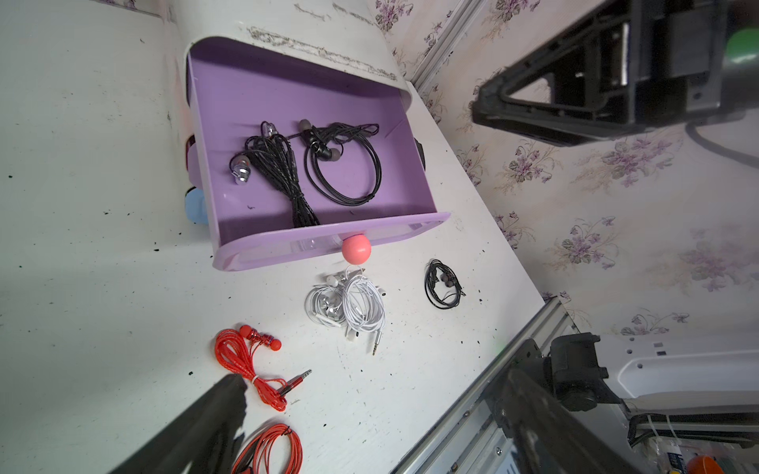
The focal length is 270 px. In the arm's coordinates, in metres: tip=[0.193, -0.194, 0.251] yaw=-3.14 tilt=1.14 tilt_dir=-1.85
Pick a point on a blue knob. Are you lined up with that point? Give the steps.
Blue knob: at (195, 207)
Going straight down, the gripper lands at: (249, 409)
Gap right in the image ≈ -0.105 m
Gap up in the image ≈ 0.170 m
Image right, in the arm's axes = (cos(yaw), sin(yaw)) = (cos(-3.14), sin(-3.14)) = (-1.000, -0.002)
Image up, in the arm's axes = (-sin(yaw), cos(yaw)) = (0.002, -1.000)
Move = gap right · image right + gap up · image up = -0.105 · (-1.000, -0.002) + 0.170 · (0.002, -1.000) = (0.105, -0.170) m
New position = tip + move = (0.193, -0.194) + (0.105, -0.170) = (0.298, -0.364) m
Length of the move = √(0.105² + (-0.170)²) = 0.200 m
Lined up (within 0.02 m)? 0.200 ≥ 0.02, so no
